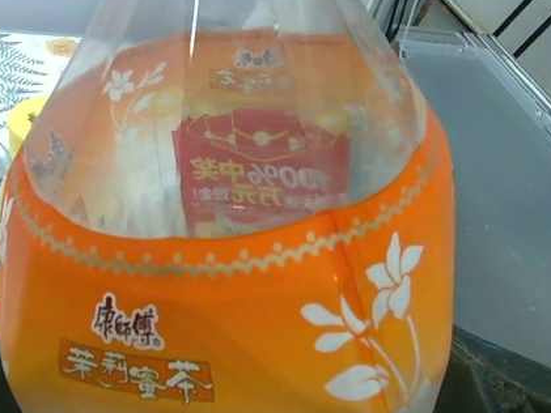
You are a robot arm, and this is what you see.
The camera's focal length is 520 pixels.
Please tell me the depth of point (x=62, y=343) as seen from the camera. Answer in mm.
68 mm or so.
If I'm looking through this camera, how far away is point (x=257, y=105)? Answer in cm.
Depth: 7.9 cm.
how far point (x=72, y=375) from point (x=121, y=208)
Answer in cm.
They're about 2.5 cm apart.
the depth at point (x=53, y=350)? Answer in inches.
Estimated at 2.7 in.
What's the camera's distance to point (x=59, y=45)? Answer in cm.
The depth is 59.2 cm.
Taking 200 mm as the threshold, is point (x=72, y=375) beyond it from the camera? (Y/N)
N
